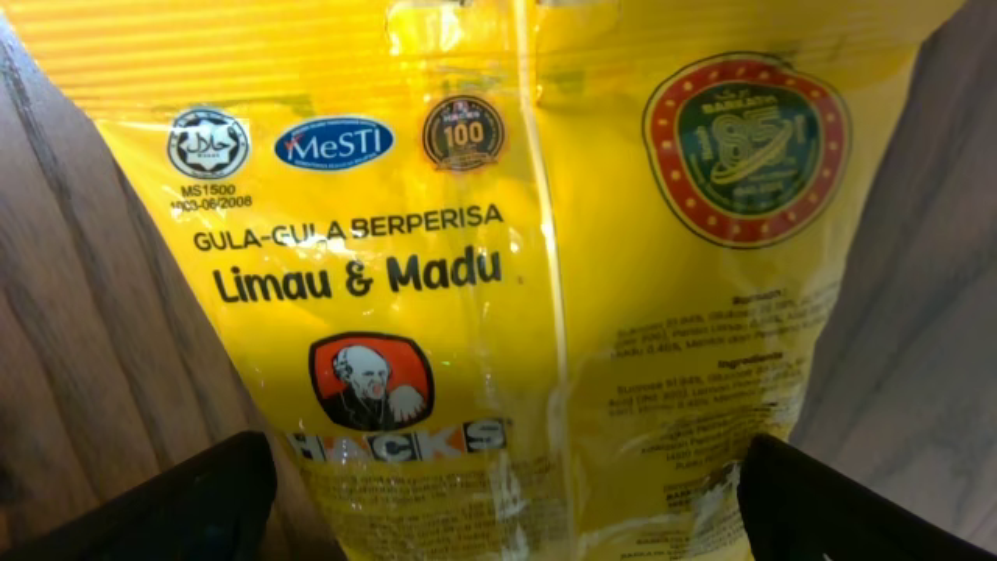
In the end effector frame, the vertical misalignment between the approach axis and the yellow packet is 52 millimetres up.
